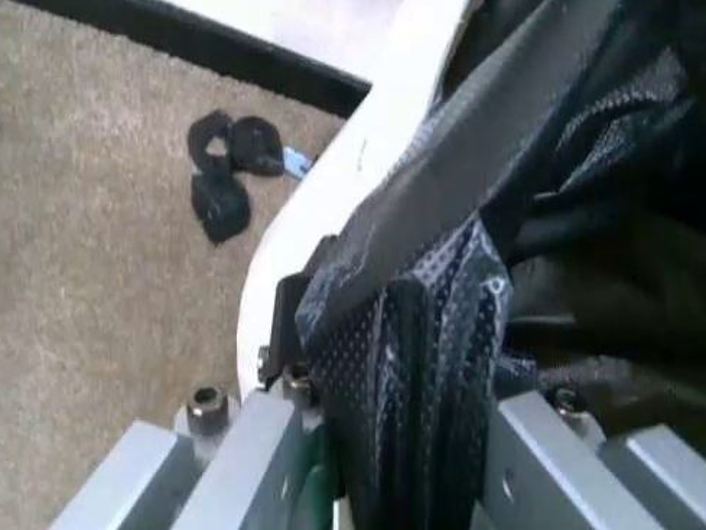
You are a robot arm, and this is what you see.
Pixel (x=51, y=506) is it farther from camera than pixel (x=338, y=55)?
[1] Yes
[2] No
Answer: 2
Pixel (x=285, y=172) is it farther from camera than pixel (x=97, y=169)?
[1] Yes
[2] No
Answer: 1
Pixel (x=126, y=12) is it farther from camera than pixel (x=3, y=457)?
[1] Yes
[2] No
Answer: 1
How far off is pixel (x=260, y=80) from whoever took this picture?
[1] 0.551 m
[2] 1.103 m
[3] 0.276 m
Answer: 1
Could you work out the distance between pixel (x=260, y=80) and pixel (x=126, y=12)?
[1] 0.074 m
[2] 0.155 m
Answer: 2
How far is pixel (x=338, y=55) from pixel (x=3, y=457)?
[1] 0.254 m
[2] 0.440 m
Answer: 2
